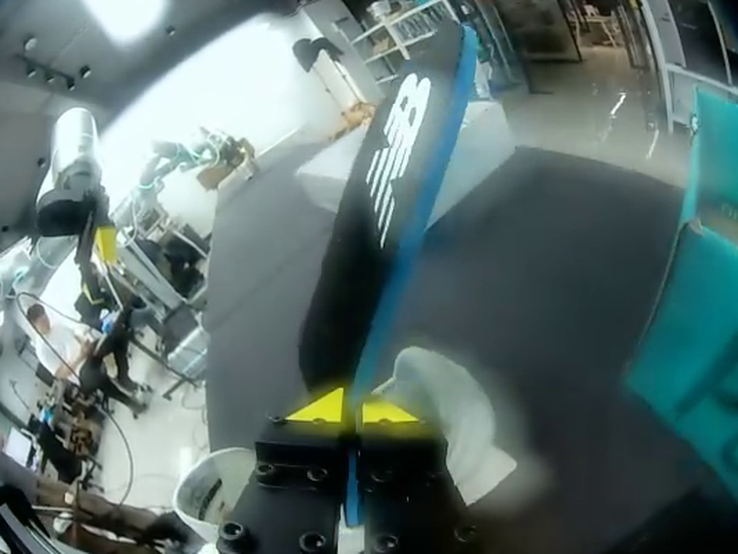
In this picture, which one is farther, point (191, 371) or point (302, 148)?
point (191, 371)

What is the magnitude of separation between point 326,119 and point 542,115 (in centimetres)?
339.9

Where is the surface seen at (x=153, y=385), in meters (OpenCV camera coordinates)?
(-2.078, 1.043, 2.114)

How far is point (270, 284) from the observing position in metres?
0.533

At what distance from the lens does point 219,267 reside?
2.565ft

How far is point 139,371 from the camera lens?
2.558 meters

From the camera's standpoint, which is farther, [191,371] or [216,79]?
[216,79]

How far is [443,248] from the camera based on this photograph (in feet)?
1.197

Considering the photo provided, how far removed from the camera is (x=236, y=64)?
3.175m

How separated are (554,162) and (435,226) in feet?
0.756

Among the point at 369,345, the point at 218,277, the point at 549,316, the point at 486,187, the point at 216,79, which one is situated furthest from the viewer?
the point at 216,79

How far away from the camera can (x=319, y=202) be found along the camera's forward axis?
2.132 feet

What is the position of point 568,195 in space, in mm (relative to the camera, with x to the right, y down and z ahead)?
(265, -108, 311)

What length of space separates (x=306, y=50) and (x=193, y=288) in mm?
3941

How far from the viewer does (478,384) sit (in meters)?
0.226

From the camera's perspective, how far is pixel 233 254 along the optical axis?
0.785 metres

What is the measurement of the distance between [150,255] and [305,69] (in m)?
3.563
